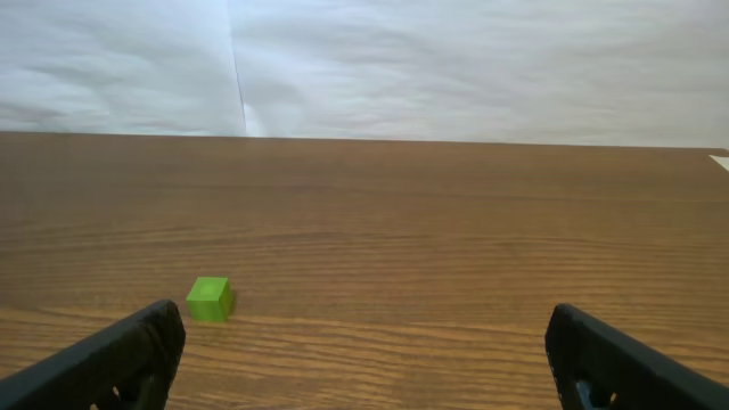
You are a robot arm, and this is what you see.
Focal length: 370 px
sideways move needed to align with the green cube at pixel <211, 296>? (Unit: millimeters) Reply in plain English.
About 124mm to the left, I think.
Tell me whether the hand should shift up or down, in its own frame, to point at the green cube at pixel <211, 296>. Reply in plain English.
The gripper should go down.
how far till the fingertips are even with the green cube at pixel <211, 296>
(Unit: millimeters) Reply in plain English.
Estimated 153mm.
